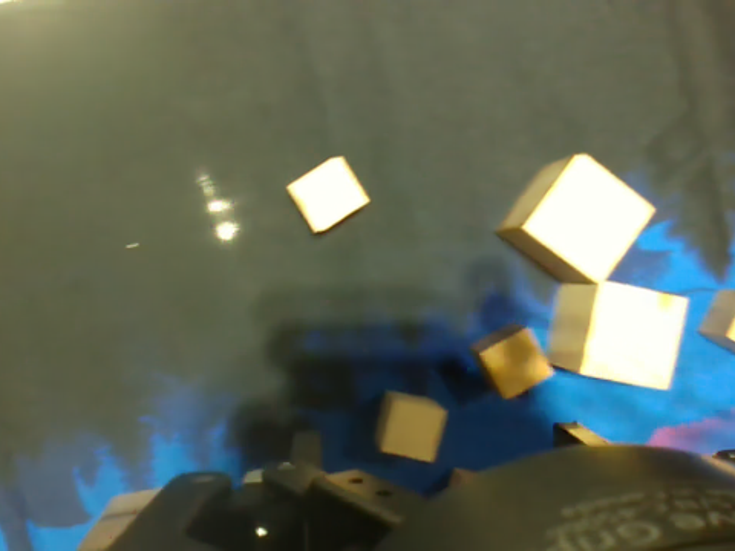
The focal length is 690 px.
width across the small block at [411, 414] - 3.4 centimeters
